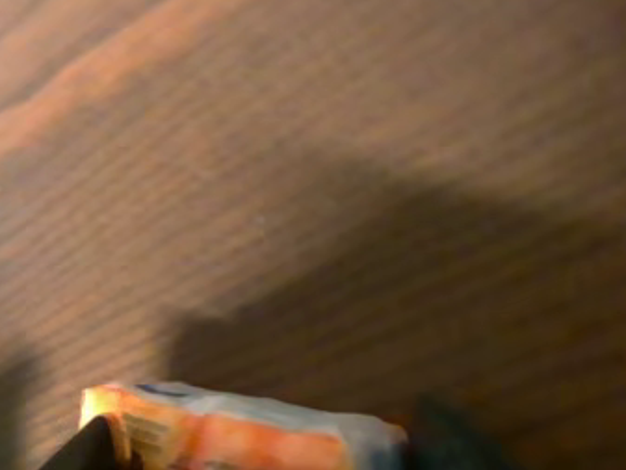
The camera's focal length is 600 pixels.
**How far off is the spot at pixel [587, 270] from whoever took this picture (cm)? Round it.**
About 9 centimetres

**How much farther from the camera is the spot at pixel [195, 19] than the spot at pixel [444, 285] (cm)? Round it.**
About 3 centimetres

**what depth is the spot at pixel [521, 93] at
Use cm. Round it.**
About 10 centimetres

**Along the viewing direction, how far away is the spot at pixel [534, 160] (cm)? Round it.**
About 10 centimetres

**Along the viewing direction, how far away is the spot at pixel [539, 0] (cm)? Round it.**
About 10 centimetres

**The spot at pixel [621, 339] is how far from the camera (cm)? Round it.**
About 9 centimetres

